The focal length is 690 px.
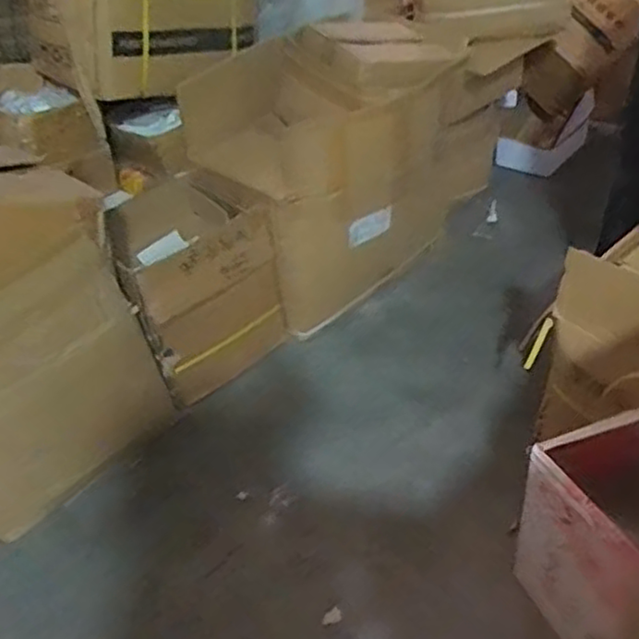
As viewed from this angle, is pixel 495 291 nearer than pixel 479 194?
Yes

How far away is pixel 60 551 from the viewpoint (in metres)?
1.369

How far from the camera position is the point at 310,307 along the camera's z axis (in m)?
1.760

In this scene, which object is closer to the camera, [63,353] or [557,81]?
[63,353]

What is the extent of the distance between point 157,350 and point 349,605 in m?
0.685

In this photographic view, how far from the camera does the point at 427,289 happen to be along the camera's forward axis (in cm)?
190.9

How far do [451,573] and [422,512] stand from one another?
0.149 meters

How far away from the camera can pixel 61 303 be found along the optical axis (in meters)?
1.274

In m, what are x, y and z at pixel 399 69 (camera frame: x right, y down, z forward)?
(0.171, -0.531, 1.504)

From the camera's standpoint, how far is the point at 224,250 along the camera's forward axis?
1.514m

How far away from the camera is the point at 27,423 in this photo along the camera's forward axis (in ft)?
4.307

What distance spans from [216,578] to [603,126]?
6.106 ft

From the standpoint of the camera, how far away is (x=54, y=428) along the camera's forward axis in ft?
4.454

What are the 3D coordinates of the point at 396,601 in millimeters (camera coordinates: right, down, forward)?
(141, 517, 1219)

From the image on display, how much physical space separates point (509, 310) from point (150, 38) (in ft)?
3.501

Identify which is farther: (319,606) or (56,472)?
(56,472)

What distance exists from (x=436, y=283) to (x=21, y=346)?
3.685ft

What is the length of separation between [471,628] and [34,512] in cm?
91.1

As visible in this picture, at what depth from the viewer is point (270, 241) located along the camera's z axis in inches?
62.14

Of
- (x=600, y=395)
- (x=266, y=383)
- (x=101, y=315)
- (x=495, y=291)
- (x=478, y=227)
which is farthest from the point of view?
(x=478, y=227)

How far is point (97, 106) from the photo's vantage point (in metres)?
1.584

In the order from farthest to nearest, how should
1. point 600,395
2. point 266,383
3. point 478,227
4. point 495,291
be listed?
point 478,227
point 495,291
point 266,383
point 600,395

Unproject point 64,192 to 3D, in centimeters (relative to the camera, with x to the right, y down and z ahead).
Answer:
(-45.8, -22.6, 125.9)
